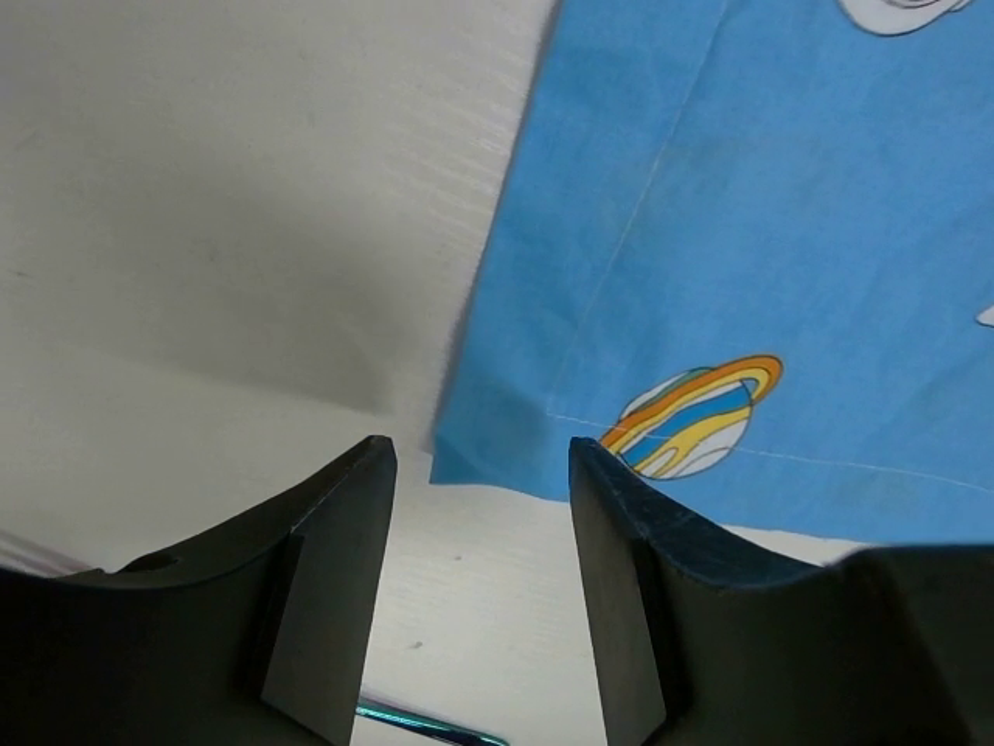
Q: Looking at the image, is the fork seen at (x=427, y=720) situated on the gripper's left or right?
A: In the photo, the fork seen at (x=427, y=720) is found to the left of the gripper.
